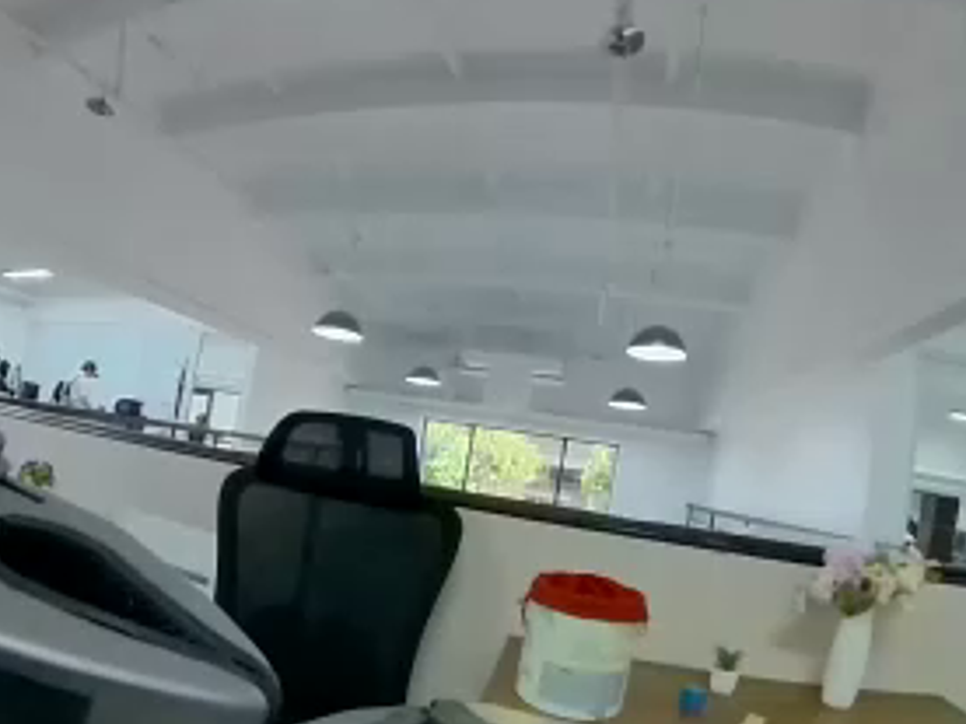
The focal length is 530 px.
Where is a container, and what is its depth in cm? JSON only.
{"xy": [582, 645], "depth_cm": 72.4}
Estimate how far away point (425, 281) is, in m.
5.910
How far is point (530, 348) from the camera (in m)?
6.134
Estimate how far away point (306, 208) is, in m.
4.884
